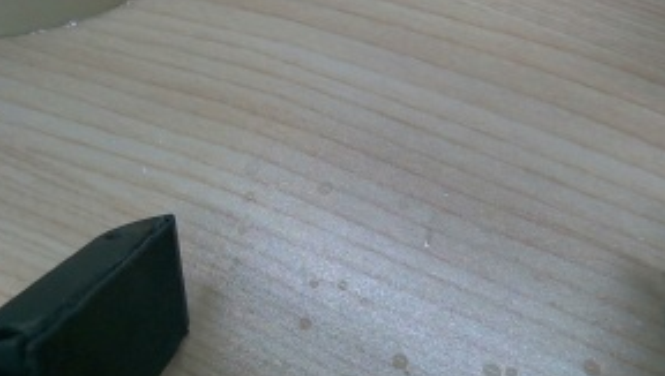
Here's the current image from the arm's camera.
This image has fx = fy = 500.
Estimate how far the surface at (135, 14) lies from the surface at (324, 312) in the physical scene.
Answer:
0.097 metres.
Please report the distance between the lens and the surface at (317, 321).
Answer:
0.097 metres.
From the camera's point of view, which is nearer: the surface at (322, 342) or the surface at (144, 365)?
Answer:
The surface at (144, 365).
